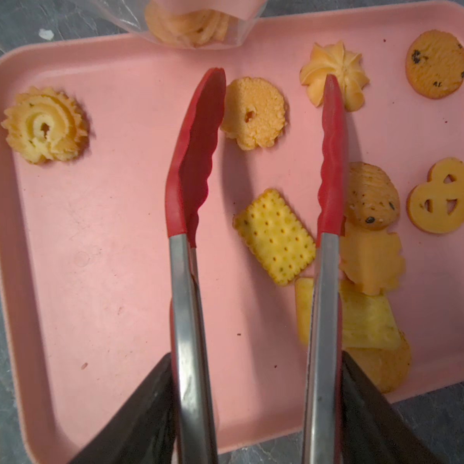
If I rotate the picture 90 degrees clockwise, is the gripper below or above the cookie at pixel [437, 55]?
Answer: above
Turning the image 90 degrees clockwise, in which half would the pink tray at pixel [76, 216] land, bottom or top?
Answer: top
